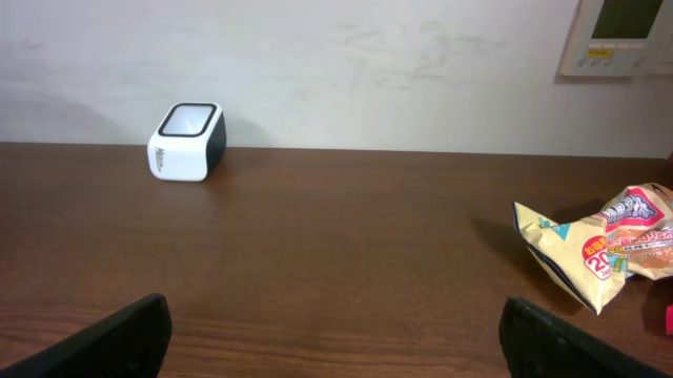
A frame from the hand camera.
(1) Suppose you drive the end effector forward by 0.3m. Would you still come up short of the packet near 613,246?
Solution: nope
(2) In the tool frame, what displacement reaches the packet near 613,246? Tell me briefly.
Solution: Move 261mm to the right, 110mm down and 195mm forward.
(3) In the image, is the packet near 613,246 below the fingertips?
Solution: Nope.
